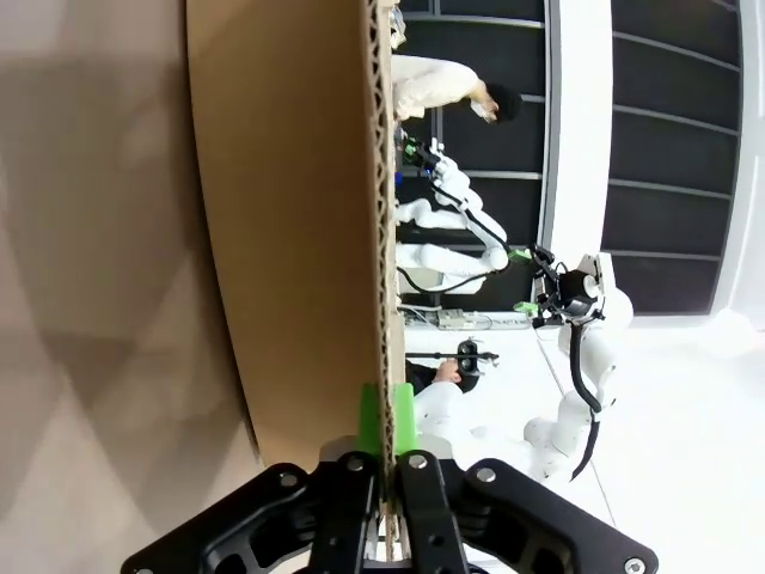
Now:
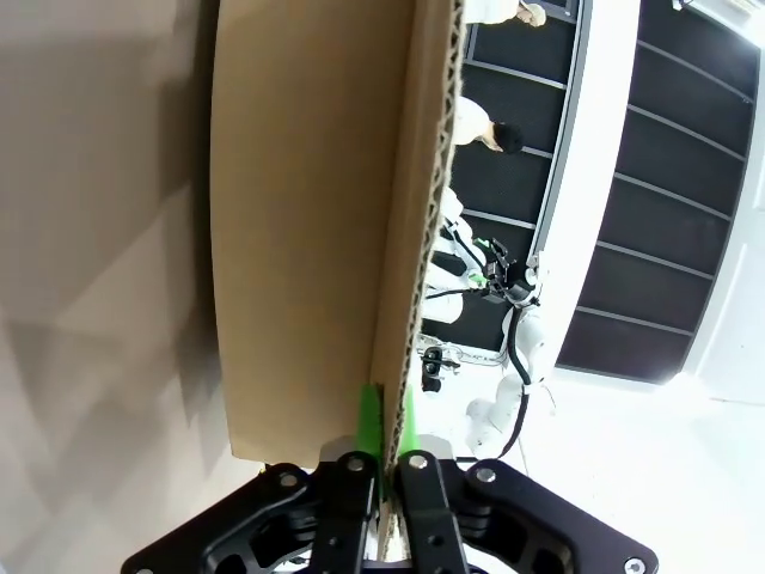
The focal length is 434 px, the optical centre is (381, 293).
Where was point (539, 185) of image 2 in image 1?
[538, 132]
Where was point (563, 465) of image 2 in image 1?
[616, 421]
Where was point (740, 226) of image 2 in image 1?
[748, 139]
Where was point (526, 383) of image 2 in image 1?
[596, 410]
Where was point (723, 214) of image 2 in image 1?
[729, 129]
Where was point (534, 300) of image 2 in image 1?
[598, 314]
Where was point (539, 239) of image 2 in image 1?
[549, 189]
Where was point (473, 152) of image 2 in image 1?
[465, 113]
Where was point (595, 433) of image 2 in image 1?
[642, 379]
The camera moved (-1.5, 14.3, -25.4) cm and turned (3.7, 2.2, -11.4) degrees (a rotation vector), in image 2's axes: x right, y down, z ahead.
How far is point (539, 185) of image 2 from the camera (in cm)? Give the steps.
In image 1: (538, 132)
Lens distortion: too large to triangulate
Depth by eye ≈ 482.1 cm
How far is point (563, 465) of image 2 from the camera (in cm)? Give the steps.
In image 1: (616, 421)
Lens distortion: too large to triangulate
Depth by eye ≈ 388.8 cm
